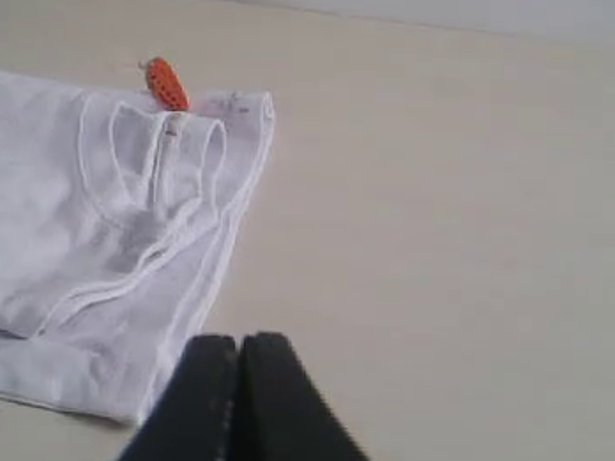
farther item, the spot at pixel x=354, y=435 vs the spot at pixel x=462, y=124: the spot at pixel x=462, y=124
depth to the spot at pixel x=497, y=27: 0.65m
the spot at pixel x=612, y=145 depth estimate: 0.54m
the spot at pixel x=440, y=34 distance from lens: 0.64m
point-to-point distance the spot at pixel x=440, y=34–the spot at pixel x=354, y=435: 0.38m
